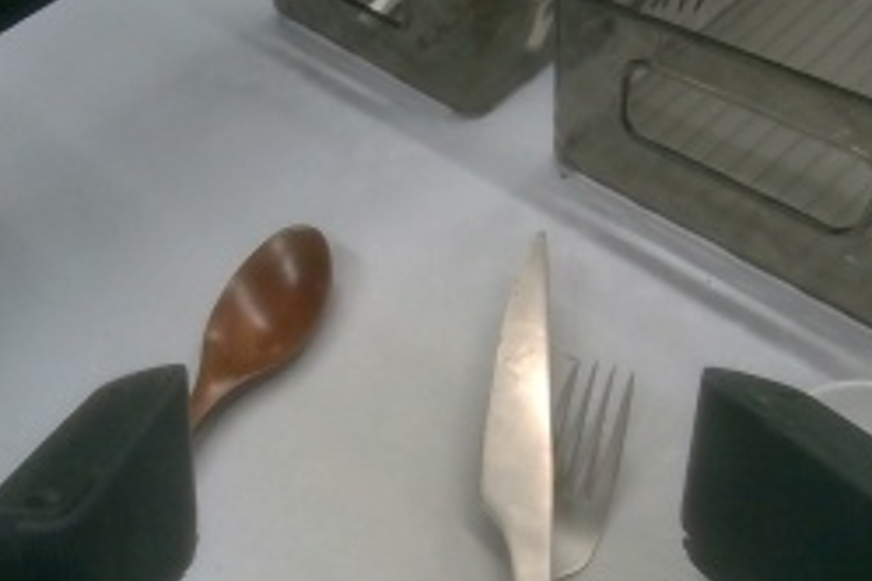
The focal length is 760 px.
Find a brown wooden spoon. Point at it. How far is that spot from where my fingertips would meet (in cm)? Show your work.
Where the fingertips would meet: at (430, 405), depth ~ 11.2 cm
Brown wooden spoon: at (271, 302), depth ~ 27.1 cm
Ahead = object depth - fingertip depth = 27.1 - 11.2 = 15.9 cm
Right of the fingertips ~ -4.4 cm
Down from the fingertips ~ -2.7 cm
Total distance = sqrt(ahead**2 + right**2 + down**2) = sqrt(15.9**2 + (-4.4)**2 + (-2.7)**2) = 16.7 cm
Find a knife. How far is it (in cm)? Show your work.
Pixel: (516, 491)
Opposite edges: (488, 508), (551, 507)
Size in pixels = sqrt((551 - 488)**2 + (508 - 507)**2) = 63 px
Actual size ~ 1.8 cm
Depth = focal length * actual size / size in pixels = 760 * 1.8 / 63 = 21.7 cm
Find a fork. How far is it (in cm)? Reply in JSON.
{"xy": [590, 439], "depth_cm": 23.8}
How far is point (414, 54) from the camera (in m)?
0.326
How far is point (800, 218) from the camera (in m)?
0.230
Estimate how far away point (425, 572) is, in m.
0.225
